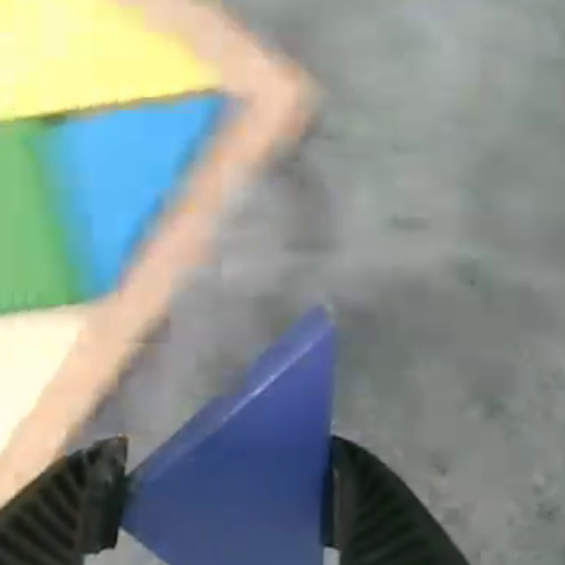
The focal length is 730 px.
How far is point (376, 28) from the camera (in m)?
0.14
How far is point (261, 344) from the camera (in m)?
0.16
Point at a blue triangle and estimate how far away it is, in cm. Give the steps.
Location: (115, 161)
Edge pixels: (46, 129), (165, 203)
Span in the image = √((165 - 46)² + (203 - 129)²) = 140 px
Physical span ≈ 2.5 cm
Depth = focal length × physical span / span in the image = 730 × 2.5 / 140 = 13.0 cm
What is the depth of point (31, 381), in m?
0.15
